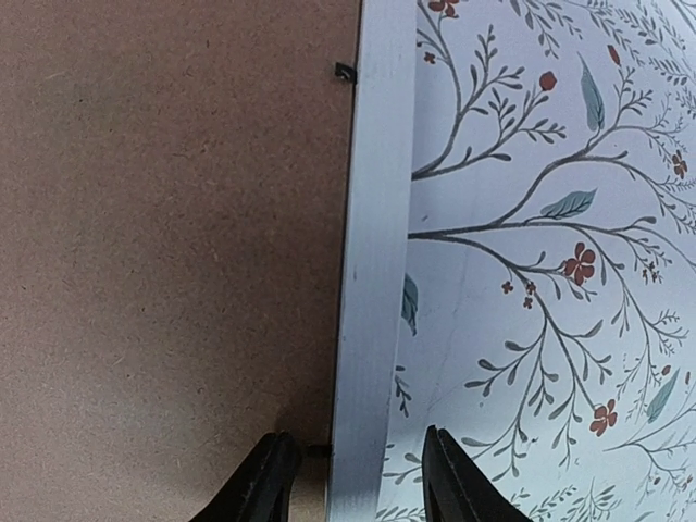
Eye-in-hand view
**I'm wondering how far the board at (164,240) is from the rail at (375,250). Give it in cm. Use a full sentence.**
The real-world distance between the rail at (375,250) and the board at (164,240) is approximately 5 centimeters.

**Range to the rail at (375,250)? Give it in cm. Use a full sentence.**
Relative to the camera, the rail at (375,250) sits at a depth of 9 centimeters.

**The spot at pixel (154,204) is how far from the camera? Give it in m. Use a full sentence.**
Along the camera's viewing axis, the spot at pixel (154,204) is 0.09 meters out.

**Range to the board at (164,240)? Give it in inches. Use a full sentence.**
From the lens, the board at (164,240) is about 3 inches away.

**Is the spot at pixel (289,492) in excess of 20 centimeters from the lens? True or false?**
false

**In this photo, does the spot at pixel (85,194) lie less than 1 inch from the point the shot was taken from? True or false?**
false

